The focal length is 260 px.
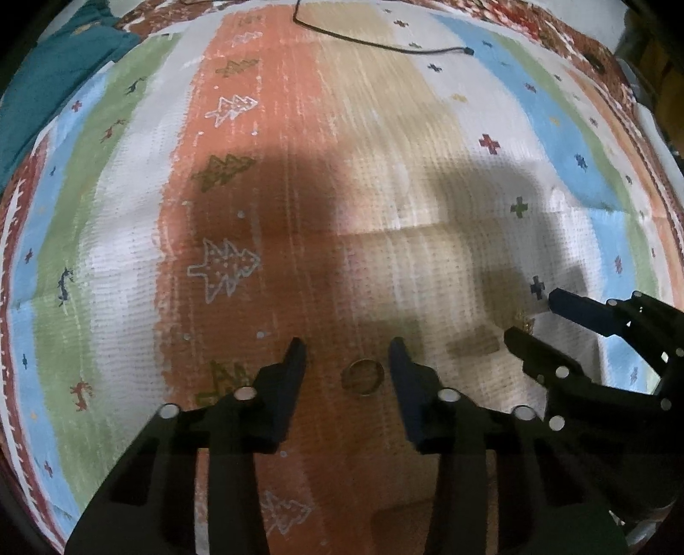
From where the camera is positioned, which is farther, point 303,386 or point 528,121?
point 528,121

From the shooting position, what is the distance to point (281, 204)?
0.137 metres

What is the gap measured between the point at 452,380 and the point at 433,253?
6.9cm

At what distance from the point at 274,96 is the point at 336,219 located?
0.119 meters

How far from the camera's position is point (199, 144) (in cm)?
14.3

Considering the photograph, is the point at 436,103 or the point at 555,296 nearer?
the point at 555,296

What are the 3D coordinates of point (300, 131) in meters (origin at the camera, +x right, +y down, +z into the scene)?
(-0.030, -0.099, 0.151)

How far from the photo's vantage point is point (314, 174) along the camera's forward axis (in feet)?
0.472

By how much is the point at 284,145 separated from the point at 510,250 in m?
0.158

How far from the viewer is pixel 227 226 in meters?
0.131

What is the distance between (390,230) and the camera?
0.459 feet

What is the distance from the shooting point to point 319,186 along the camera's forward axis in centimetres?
14.2

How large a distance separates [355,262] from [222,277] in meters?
0.070

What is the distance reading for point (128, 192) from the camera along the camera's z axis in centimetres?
12.9

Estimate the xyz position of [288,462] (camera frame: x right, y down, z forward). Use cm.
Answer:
(-2.8, 8.9, 10.4)

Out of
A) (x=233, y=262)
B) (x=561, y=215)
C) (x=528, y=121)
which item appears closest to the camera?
(x=233, y=262)

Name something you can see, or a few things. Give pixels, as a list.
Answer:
- plain ring (363, 375)

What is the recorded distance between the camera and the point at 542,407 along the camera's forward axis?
0.123 metres
